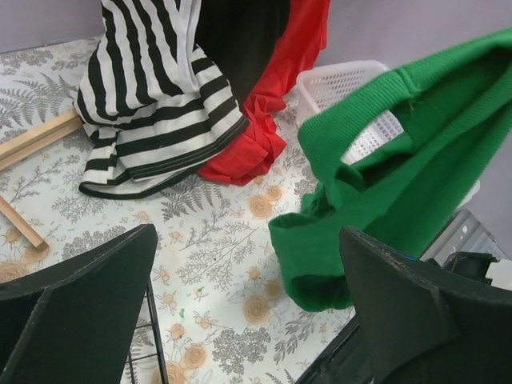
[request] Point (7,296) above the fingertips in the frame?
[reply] No
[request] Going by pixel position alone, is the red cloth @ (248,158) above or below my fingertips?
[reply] Above
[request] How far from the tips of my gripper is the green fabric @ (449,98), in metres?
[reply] Around 0.151 m
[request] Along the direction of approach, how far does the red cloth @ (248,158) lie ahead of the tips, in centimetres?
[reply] Around 30.1 cm
